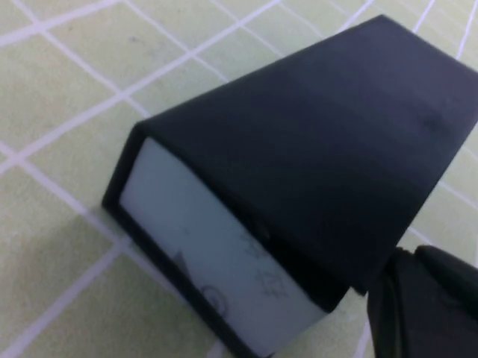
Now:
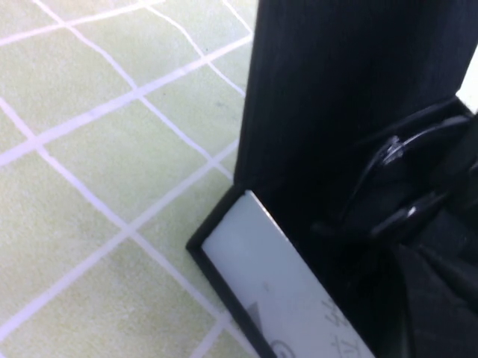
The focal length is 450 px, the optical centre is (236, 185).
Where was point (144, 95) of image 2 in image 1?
[47, 29]
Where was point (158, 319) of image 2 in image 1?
[45, 243]
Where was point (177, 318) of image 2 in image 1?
[67, 241]
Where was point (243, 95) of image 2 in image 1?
[163, 32]
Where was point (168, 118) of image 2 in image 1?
[73, 52]
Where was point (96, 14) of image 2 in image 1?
out of view
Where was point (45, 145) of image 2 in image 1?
out of view
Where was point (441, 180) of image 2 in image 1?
moved
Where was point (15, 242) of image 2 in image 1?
out of view
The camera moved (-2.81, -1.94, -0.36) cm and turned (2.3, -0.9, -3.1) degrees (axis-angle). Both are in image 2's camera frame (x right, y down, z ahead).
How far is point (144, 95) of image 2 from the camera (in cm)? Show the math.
In image 1: (47, 29)
Lens distortion: small
With the camera's turn undone = (47, 29) rotated by (-2.3, 0.9, 3.1) degrees = (66, 40)
Shift in x = 66 - 144 = -78 px
Pixels from centre = 66 - 236 = -170 px
Depth = (focal length * move right - pixels from centre * move ahead) / shift = (450 * (-2.81) - (-170) * (-0.36)) / (-78) = (-1264.5 - 61.2) / (-78) = -1325.7 / (-78) = 17.0 cm
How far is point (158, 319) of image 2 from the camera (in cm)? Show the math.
In image 1: (45, 243)
Lens distortion: small
With the camera's turn undone = (45, 243) rotated by (-2.3, 0.9, 3.1) degrees = (49, 251)
Shift in x = 49 - 158 = -109 px
Pixels from centre = 49 - 236 = -187 px
Depth = (focal length * move right - pixels from centre * move ahead) / shift = (450 * (-2.81) - (-187) * (-0.36)) / (-109) = (-1264.5 - 67.32) / (-109) = -1331.82 / (-109) = 12.2 cm
